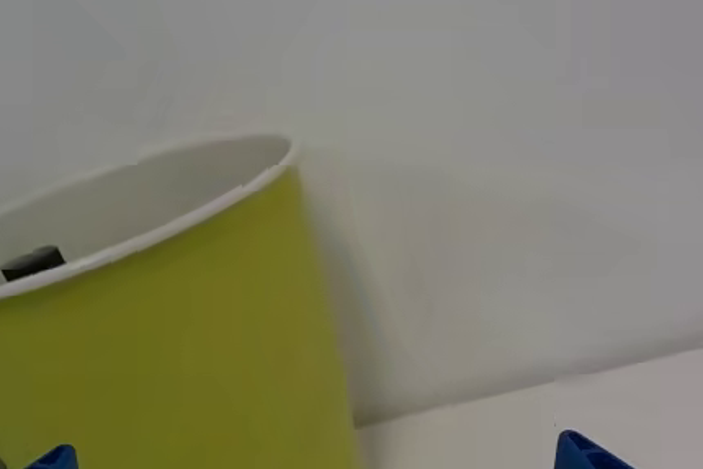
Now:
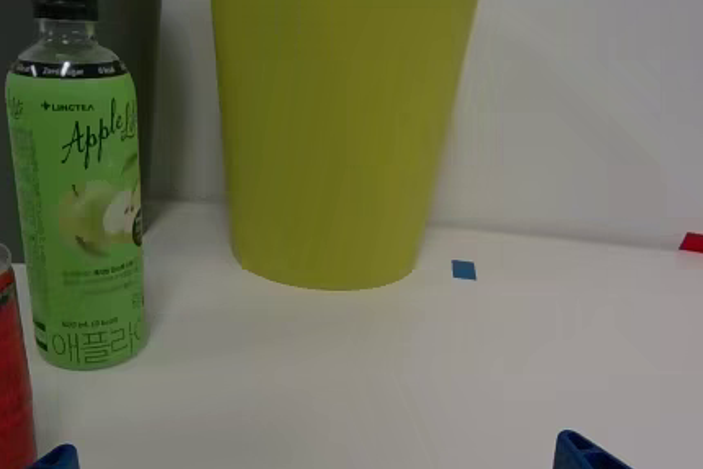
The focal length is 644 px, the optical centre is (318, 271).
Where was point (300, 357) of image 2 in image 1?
out of view
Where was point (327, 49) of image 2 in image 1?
[79, 409]
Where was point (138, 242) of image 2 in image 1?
out of view
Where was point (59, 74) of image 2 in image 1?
out of view
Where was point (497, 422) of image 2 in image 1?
out of view
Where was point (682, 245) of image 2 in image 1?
out of view
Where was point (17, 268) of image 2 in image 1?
out of view
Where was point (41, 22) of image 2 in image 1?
out of view
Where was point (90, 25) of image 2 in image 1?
out of view
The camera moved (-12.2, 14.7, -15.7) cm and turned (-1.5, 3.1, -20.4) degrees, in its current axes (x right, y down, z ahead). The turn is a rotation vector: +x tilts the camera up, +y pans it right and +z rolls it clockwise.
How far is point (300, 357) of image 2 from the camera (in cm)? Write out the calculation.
In image 1: out of view, so can't triangulate
Depth ≈ 39.3 cm
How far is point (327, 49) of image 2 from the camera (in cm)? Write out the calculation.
In image 1: (79, 409)
Lens distortion: small
Corrected for the turn = (79, 409) rotated by (1.5, -3.1, 20.4) degrees = (9, 295)
Parallax in x = 9 - 327 = -318 px
Pixels from centre = 9 - 318 = -309 px
Depth = (focal length · move right - pixels from centre · move ahead) / parallax = (644 · (-12.2) - (-309) · (-15.7)) / (-318) = (-7856.8 - 4851.3) / (-318) = -12708.1 / (-318) = 40.0 cm
